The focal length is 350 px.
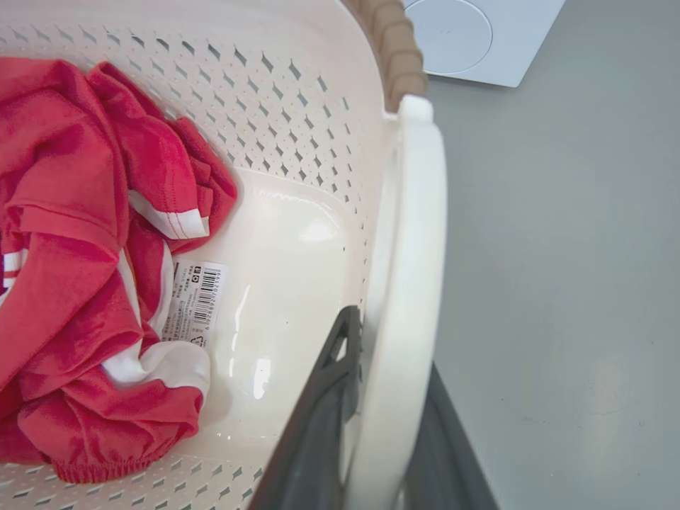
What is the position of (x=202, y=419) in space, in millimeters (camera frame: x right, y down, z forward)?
(-78, 95, 204)

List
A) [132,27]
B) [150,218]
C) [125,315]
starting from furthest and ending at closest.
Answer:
1. [150,218]
2. [125,315]
3. [132,27]

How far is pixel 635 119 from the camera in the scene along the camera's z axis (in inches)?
8.16

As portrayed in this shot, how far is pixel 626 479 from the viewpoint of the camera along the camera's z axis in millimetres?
179

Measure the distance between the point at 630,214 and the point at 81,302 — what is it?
30.0 centimetres

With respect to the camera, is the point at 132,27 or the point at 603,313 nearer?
the point at 132,27

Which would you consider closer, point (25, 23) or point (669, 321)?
point (25, 23)

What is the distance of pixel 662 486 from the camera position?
0.178 meters

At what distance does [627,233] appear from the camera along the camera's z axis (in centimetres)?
19.7

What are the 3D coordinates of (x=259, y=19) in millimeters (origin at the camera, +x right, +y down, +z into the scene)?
(-28, -81, 119)

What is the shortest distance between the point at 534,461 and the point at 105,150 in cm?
27.8

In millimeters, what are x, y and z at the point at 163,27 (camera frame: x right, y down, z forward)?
(-67, -86, 133)

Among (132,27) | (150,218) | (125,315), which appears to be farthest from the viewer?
(150,218)

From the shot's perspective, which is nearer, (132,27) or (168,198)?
(132,27)

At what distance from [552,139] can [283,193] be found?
0.176 metres

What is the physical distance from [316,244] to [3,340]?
6.00 inches

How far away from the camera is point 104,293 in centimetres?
16.7

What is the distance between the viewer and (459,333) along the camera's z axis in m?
0.203

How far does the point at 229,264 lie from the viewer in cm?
22.1

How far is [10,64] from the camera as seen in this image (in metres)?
0.160

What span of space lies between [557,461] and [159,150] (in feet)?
0.904

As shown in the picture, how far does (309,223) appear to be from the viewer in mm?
219

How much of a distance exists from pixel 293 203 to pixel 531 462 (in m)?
0.206
